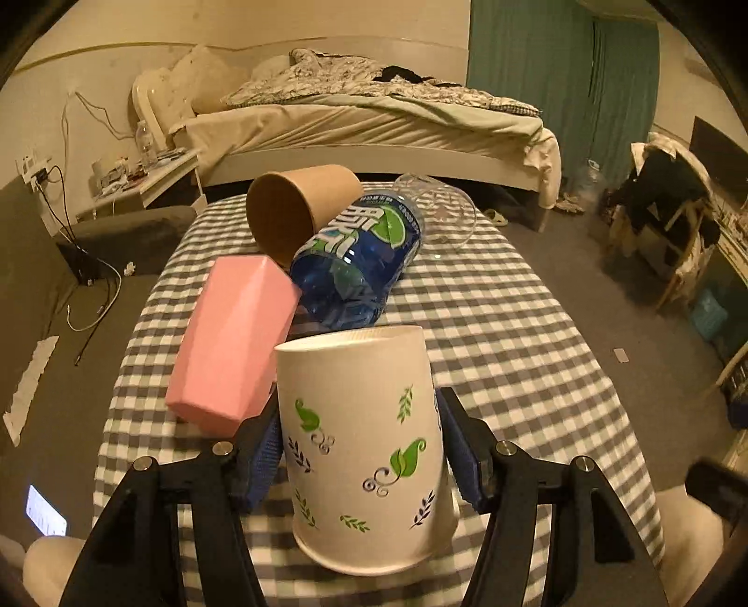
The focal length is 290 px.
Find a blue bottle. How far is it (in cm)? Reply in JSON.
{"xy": [346, 268], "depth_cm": 16.1}
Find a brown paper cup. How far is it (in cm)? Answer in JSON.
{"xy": [289, 205], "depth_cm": 25.5}
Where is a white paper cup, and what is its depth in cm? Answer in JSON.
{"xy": [375, 506], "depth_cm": 7.3}
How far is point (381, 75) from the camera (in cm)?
121.4
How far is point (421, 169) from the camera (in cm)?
117.8
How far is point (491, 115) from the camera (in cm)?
97.5
